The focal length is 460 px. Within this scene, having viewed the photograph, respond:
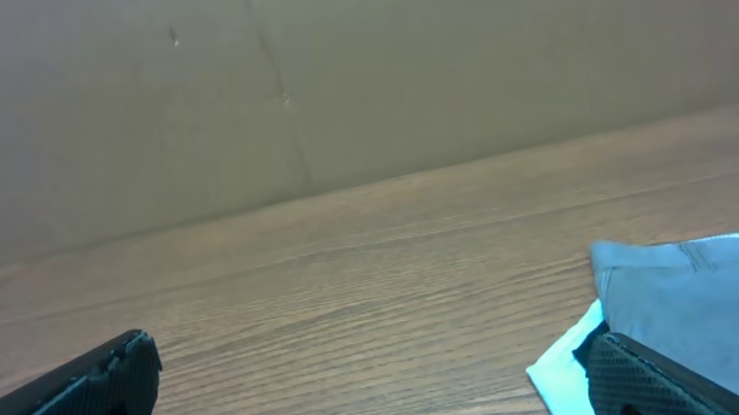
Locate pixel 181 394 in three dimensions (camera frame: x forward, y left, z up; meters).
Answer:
(0.366, 0.147, -0.146)

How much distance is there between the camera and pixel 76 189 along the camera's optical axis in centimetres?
63.4

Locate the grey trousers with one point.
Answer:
(725, 317)

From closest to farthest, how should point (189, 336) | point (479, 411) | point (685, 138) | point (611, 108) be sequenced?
point (479, 411)
point (189, 336)
point (685, 138)
point (611, 108)

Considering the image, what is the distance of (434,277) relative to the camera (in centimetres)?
42.0

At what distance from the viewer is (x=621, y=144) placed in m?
0.564

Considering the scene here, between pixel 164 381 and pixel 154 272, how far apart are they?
206 mm

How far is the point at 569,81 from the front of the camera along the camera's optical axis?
0.592 m

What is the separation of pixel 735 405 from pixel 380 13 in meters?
0.546

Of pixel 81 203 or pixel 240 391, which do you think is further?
pixel 81 203

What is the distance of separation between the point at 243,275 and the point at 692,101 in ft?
2.038

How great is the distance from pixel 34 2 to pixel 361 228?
1.489ft

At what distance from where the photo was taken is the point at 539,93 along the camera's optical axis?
1.961 ft

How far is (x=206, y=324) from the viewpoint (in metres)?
0.439

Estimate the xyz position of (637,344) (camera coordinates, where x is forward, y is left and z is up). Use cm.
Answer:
(8.4, -4.9, -2.5)

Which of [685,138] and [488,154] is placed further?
[488,154]

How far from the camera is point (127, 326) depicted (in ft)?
1.538

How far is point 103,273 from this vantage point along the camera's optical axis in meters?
0.587
